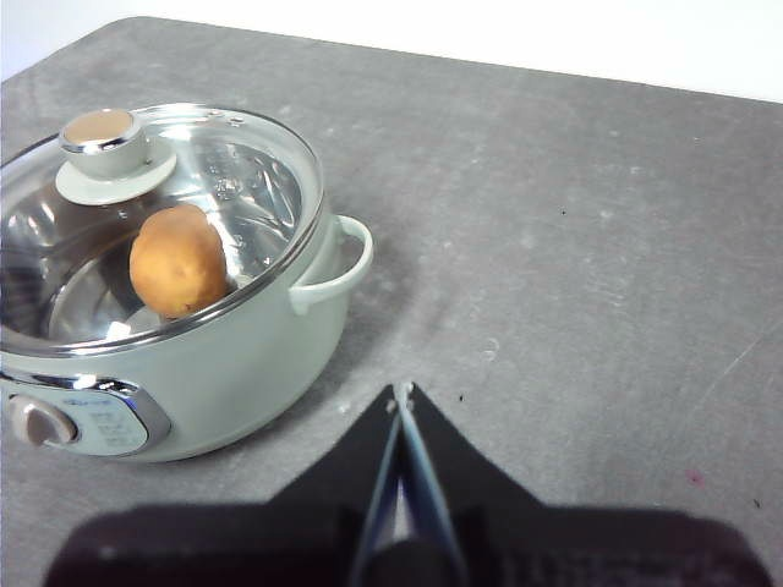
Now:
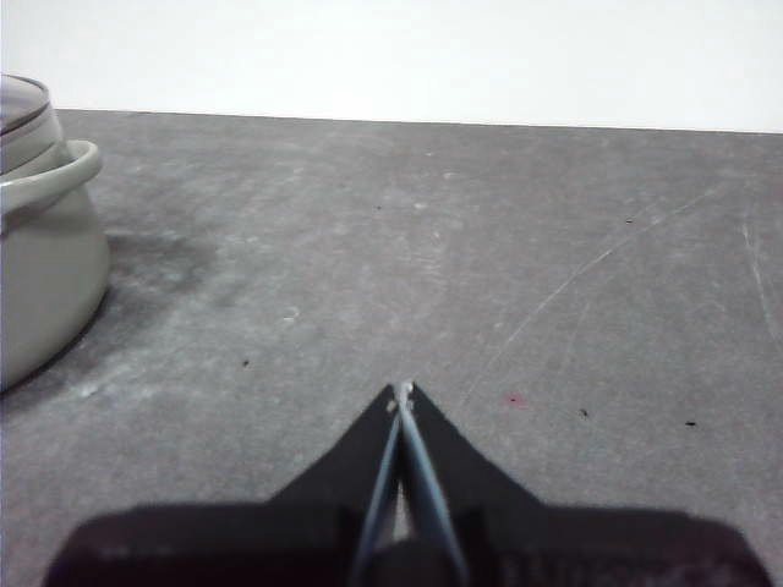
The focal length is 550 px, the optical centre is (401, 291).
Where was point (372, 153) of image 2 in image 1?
[553, 127]
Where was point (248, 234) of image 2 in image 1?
[444, 237]
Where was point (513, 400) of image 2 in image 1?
[694, 480]
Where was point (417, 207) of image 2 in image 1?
[603, 216]
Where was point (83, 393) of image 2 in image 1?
[341, 409]
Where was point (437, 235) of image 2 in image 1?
[624, 260]
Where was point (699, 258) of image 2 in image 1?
out of view
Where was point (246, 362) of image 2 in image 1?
[461, 397]
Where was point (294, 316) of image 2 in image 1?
[495, 349]
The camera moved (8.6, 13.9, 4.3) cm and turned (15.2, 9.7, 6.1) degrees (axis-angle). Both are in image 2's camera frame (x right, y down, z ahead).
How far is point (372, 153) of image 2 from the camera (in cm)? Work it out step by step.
Match in image 1: (553, 127)
Lens distortion: small
Corrected for the turn = (553, 127) rotated by (-15.2, -9.7, -6.1) degrees = (442, 271)
Parallax in y = 271 − 153 = 118 px
Pixels from centre = 271 − 291 = -20 px
Depth = (focal length × move down − pixels from centre × move ahead) ÷ parallax = (550 × 13.9 − (-20) × 4.3) ÷ 118 = (7645 − (-86)) ÷ 118 = 7731 ÷ 118 = 65.5 cm
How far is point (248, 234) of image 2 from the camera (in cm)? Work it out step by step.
Match in image 1: (444, 237)
Lens distortion: small
Corrected for the turn = (444, 237) rotated by (-15.2, -9.7, -6.1) degrees = (352, 385)
Parallax in y = 385 − 234 = 151 px
Pixels from centre = 385 − 291 = 94 px
Depth = (focal length × move down − pixels from centre × move ahead) ÷ parallax = (550 × 13.9 − 94 × 4.3) ÷ 151 = (7645 − 404.2) ÷ 151 = 7240.8 ÷ 151 = 48.0 cm
